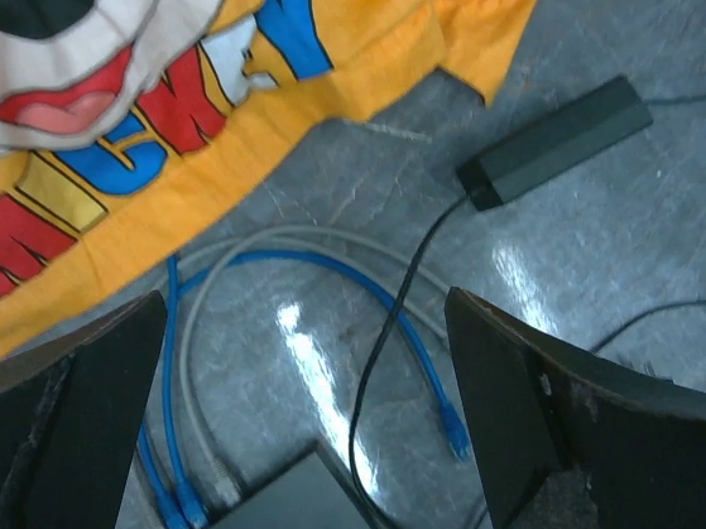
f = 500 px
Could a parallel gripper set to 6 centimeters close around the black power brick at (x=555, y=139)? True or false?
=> true
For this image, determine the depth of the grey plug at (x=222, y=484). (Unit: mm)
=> 346 millimeters
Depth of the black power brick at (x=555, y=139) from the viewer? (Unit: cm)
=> 30.5 centimeters
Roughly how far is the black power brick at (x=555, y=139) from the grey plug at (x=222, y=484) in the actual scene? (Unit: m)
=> 0.320 meters
